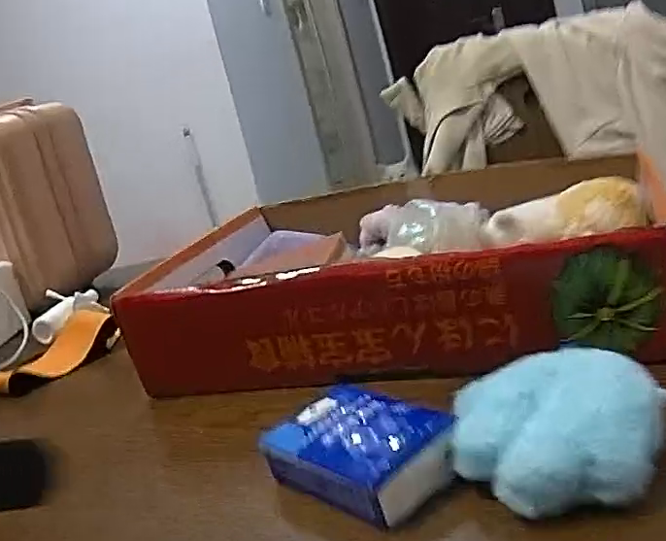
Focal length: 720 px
Input: In this picture, how far from the camera is point <584, 150>? Measure in mm.
Output: 1139 mm.
Input: Find a pink suitcase and give the pixel. Answer 'None' if you can't see it.
Output: <8, 195>
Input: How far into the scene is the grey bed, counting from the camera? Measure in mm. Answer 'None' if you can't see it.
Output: None
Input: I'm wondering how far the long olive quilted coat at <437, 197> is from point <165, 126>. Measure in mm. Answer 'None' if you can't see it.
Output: None
